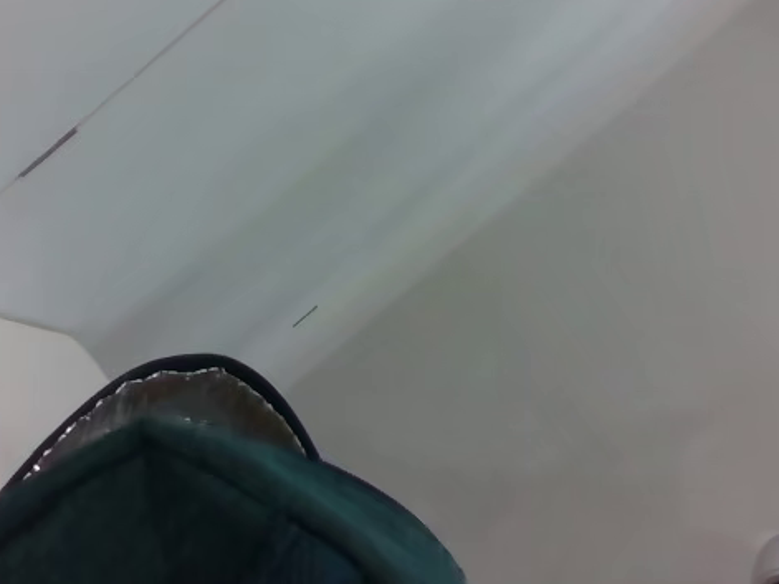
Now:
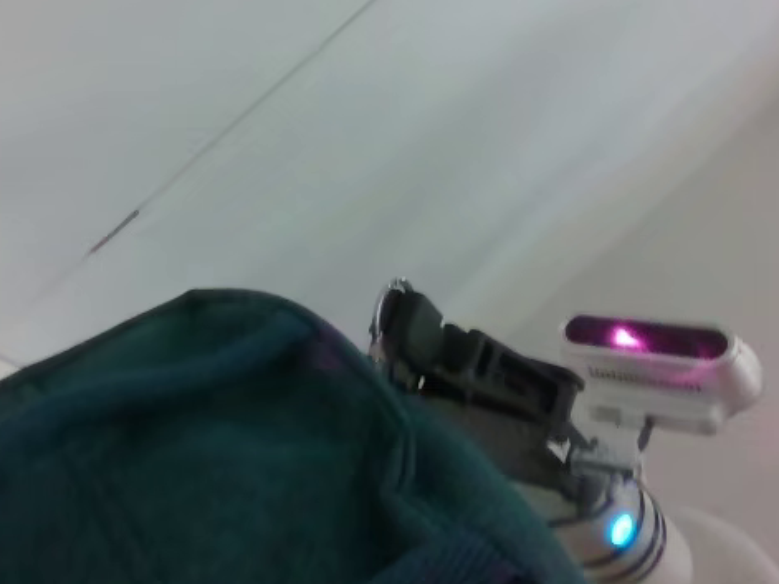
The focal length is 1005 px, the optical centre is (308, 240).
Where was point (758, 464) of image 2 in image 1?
[724, 371]
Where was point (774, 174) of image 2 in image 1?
[770, 70]
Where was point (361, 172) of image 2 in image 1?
[337, 79]
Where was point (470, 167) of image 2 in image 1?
[458, 69]
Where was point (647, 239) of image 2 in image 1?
[631, 135]
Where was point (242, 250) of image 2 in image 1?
[199, 166]
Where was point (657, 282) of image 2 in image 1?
[638, 181]
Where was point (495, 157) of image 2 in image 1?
[485, 58]
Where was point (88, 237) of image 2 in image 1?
[14, 161]
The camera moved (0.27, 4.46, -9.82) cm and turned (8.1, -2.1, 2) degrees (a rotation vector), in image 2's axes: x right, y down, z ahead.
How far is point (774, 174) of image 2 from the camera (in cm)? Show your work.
In image 1: (770, 70)
Lens distortion: small
With the camera's turn undone = (770, 70) rotated by (-8.1, 2.1, -2) degrees = (804, 195)
Shift in x = 804 - 774 = 30 px
Pixels from centre = 804 - 308 = 496 px
Depth = (focal length * move right - pixels from centre * move ahead) / shift = (1005 * 0.27 - 496 * (-9.82)) / 30 = (271.35 - (-4870.72)) / 30 = 5142.07 / 30 = 171.4 cm
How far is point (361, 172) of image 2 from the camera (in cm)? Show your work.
In image 1: (337, 79)
Lens distortion: small
With the camera's turn undone = (337, 79) rotated by (-8.1, 2.1, -2) degrees = (370, 221)
Shift in y = 221 - 172 = 49 px
Pixels from centre = 221 - 240 = -19 px
Depth = (focal length * move down - pixels from centre * move ahead) / shift = (1005 * 4.46 - (-19) * (-9.82)) / 49 = (4482.3 - 186.58) / 49 = 4295.72 / 49 = 87.7 cm
